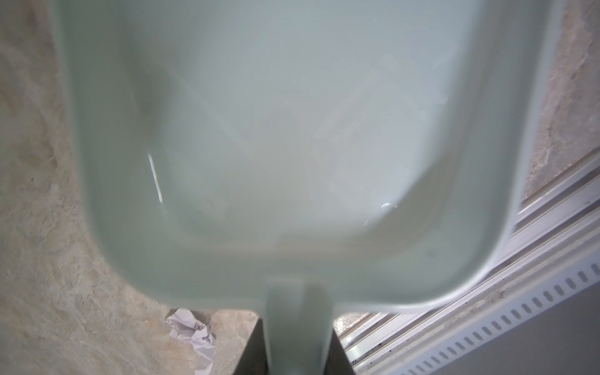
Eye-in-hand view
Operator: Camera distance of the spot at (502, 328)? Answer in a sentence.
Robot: The spot at (502, 328) has a depth from the camera of 233 millimetres.
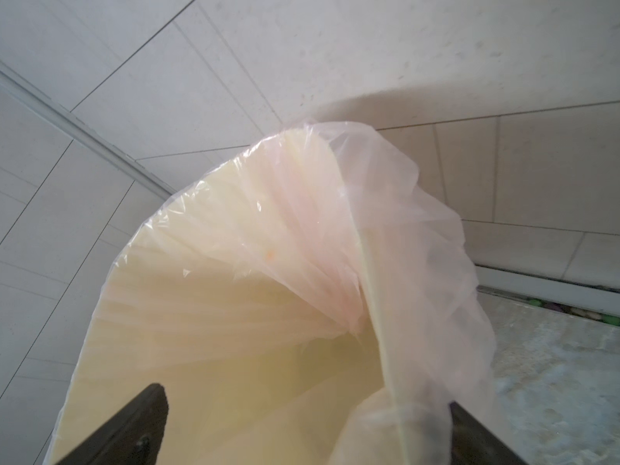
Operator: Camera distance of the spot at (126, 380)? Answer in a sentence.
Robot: The spot at (126, 380) has a depth from the camera of 186 millimetres.
